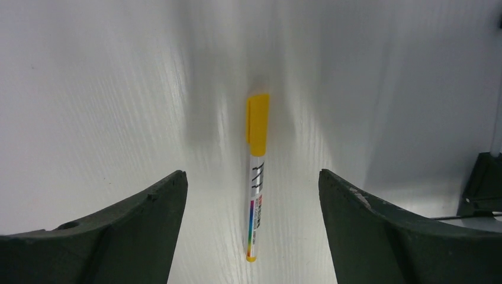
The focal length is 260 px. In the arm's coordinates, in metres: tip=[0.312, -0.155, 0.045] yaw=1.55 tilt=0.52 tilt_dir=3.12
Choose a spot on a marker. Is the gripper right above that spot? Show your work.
Marker: at (257, 118)
Where the gripper would land: (251, 156)
Gap right in the image: about 0.004 m
Gap up in the image: about 0.027 m
Image right, in the arm's axes = (cos(yaw), sin(yaw)) = (cos(1.55), sin(1.55)) = (0.021, 1.000)
Image up, in the arm's axes = (-sin(yaw), cos(yaw)) = (-1.000, 0.021)
Move = gap right * image right + gap up * image up = 0.004 * (0.021, 1.000) + 0.027 * (-1.000, 0.021) = (-0.027, 0.005) m
Target = tip + move = (0.312, -0.155) + (-0.027, 0.005) = (0.285, -0.150) m
Distance to move = sqrt((-0.027)^2 + 0.005^2) = 0.027 m
Lined up (within 0.02 m)? 0.027 >= 0.02, so no
